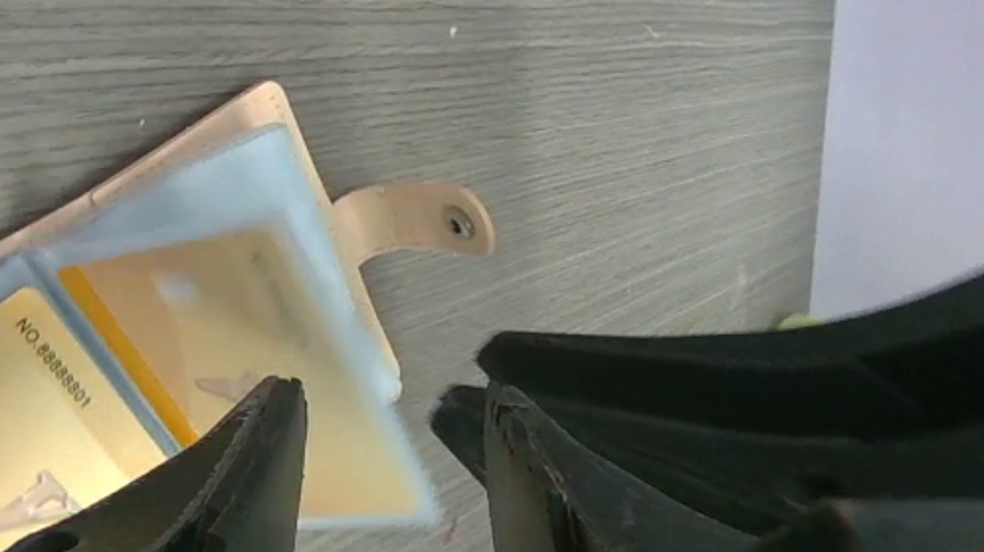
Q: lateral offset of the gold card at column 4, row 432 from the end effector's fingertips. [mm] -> left: 81mm
